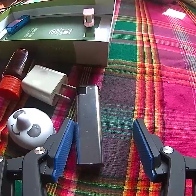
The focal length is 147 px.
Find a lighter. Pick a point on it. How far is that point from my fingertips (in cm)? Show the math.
Where the fingertips would meet: pixel (103, 125), depth ≈ 12.9 cm
Lighter: pixel (89, 123), depth ≈ 11.7 cm
Forward = object depth − fingertip depth = 11.7 − 12.9 = -1.2 cm
Right of the fingertips ≈ -1.1 cm
Down from the fingertips ≈ -0.5 cm
Distance = √(forward² + right² + down²) = √((-1.2)² + (-1.1)² + (-0.5)²) = 1.7 cm
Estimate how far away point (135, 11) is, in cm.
28.5
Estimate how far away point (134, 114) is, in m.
0.135
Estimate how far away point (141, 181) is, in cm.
9.6
